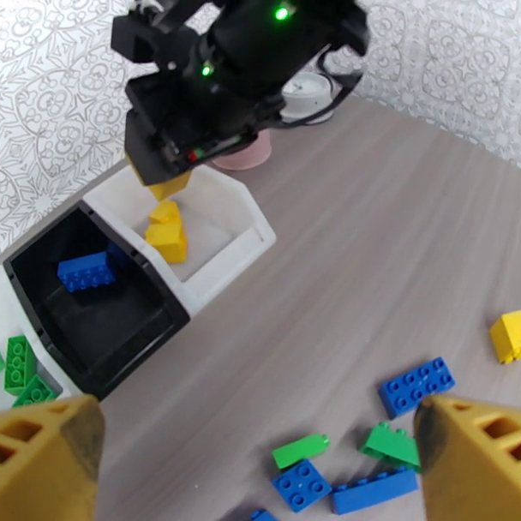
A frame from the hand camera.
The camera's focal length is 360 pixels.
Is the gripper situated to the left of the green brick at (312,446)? yes
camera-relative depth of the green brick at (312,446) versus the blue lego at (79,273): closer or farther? closer
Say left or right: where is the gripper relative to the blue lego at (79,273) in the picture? right
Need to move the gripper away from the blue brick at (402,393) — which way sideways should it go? left
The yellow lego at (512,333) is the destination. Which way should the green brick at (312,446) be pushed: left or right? right
